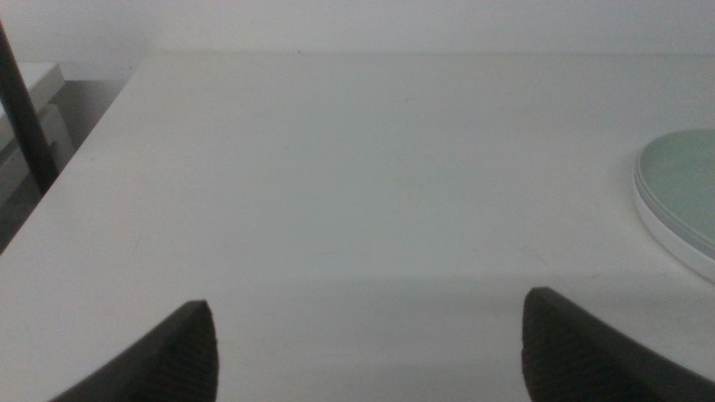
- Which is nearer to the camera, would you say: point (684, 380) or point (361, 198)?
- Should be point (684, 380).
- How much farther than point (287, 385) is point (489, 112) from the camera?
- Estimated 233 millimeters.
- farther from camera: point (213, 175) or point (560, 345)?
- Probably point (213, 175).
- If I'm looking through this camera, how far away is point (377, 382)?
- Depth: 258 millimeters.
